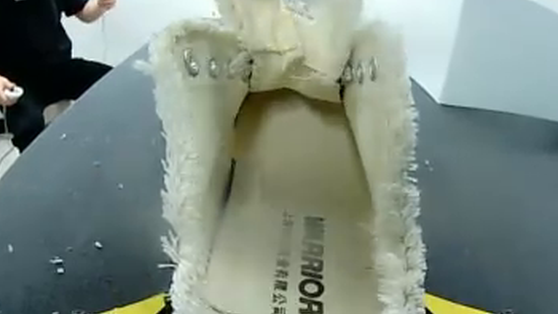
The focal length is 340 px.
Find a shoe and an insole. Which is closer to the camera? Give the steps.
Shoe: at (286, 110), depth ≈ 18.3 cm
Insole: at (289, 278), depth ≈ 11.8 cm
Depths: 11.8 < 18.3
Closer: insole
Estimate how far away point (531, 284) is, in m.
0.145
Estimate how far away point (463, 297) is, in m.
0.141
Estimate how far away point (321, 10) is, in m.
0.155
